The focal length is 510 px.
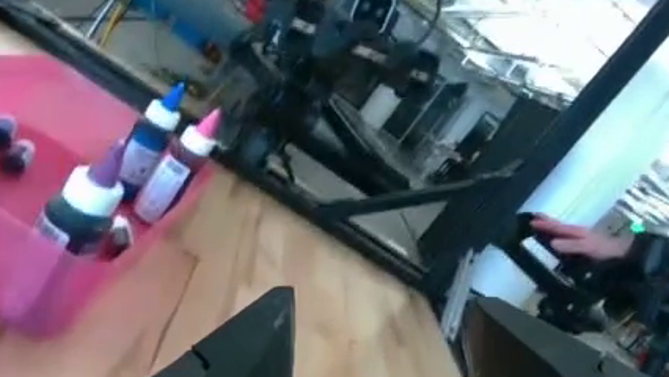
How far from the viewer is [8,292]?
23.2 centimetres

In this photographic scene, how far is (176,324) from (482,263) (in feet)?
1.699

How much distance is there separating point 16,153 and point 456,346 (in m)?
0.467

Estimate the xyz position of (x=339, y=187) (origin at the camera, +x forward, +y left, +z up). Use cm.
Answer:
(71.6, -0.8, 0.0)

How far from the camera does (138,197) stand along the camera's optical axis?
402 millimetres

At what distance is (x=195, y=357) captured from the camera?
0.070 meters

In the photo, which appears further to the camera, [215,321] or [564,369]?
[215,321]

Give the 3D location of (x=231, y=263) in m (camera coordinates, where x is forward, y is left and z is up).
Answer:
(0.407, 0.083, -0.060)

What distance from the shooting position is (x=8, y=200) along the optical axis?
30.2 centimetres

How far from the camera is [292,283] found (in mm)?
444

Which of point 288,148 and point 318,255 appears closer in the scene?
point 318,255

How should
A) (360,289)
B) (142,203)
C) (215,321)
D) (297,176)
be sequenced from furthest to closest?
(297,176)
(360,289)
(142,203)
(215,321)

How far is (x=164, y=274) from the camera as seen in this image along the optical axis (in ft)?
1.119

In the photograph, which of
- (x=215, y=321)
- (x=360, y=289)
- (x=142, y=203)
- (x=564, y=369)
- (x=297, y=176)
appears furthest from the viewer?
(x=297, y=176)

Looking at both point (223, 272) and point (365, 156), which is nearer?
point (223, 272)

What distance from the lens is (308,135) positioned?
71.5 centimetres

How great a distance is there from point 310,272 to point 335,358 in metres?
0.110

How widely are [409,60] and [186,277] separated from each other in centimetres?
36.9

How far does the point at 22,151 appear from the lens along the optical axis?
341mm

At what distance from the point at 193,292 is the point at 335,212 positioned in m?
0.305

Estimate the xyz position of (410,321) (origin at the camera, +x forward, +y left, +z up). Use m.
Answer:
(0.546, -0.083, -0.145)

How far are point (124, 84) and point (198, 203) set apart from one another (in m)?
0.229

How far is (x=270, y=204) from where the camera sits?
55.2 centimetres
